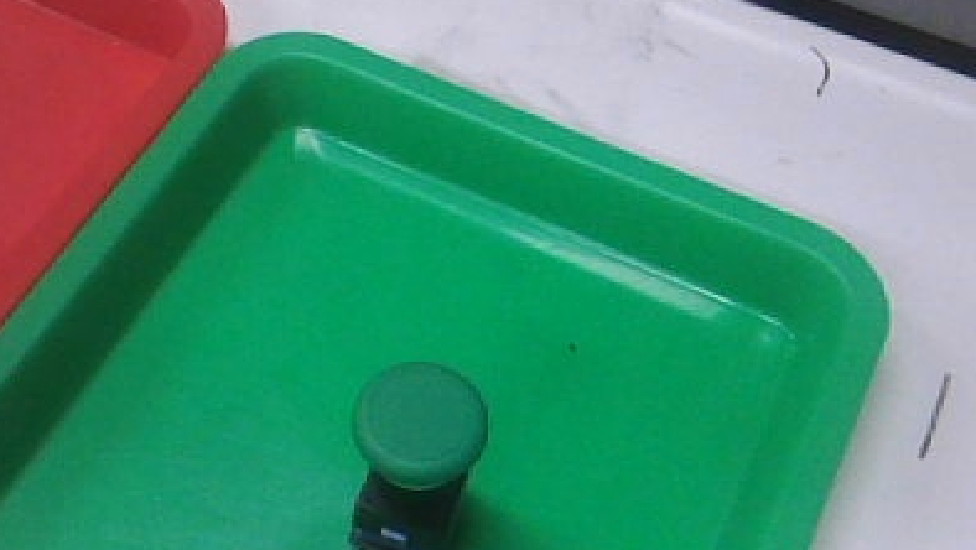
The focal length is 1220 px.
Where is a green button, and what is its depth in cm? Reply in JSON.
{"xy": [417, 414], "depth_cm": 33.4}
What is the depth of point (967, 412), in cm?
42.9
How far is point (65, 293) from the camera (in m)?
0.41
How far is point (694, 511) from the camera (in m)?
0.40
